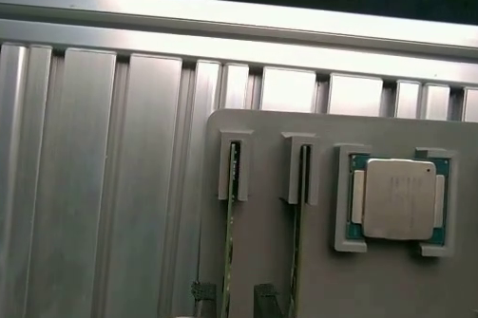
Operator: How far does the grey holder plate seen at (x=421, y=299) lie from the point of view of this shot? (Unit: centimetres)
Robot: Estimated at 21.1 cm.
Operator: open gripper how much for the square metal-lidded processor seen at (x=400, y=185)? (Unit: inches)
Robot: About 1.5 in across.
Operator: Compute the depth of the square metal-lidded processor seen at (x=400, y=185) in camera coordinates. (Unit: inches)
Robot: It's 7.8 in away.
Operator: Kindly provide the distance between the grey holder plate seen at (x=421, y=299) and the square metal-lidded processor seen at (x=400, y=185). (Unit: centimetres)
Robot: I'd say 7.0 cm.
